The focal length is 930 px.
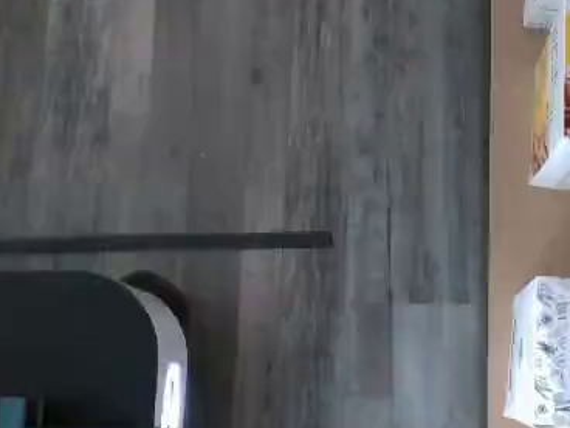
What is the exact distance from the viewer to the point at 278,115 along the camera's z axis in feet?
3.541

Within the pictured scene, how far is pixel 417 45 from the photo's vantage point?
3.508 feet

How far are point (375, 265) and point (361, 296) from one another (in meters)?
0.037

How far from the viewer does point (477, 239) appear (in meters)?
1.022

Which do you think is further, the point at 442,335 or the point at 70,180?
the point at 70,180

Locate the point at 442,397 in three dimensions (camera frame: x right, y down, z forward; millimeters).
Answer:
(169, 197, 1001)

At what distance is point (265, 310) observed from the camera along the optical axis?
104.5 centimetres

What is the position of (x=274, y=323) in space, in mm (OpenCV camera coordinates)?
(-11, 120, 1042)

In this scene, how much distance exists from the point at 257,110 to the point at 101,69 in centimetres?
19.4

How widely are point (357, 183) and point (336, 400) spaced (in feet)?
0.785

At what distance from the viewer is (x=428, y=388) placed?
1004 mm

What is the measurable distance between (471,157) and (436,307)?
0.570 ft

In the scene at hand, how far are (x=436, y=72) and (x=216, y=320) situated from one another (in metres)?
0.376

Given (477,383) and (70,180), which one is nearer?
(477,383)

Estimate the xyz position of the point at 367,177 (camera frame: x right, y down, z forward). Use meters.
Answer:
(0.094, -0.041, 1.052)

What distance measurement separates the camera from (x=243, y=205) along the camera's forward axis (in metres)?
1.068

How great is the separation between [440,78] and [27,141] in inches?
19.14

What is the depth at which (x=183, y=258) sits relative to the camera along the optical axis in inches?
42.11

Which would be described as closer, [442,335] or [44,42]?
[442,335]

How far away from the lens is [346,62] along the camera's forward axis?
42.43 inches

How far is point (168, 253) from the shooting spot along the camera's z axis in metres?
1.073
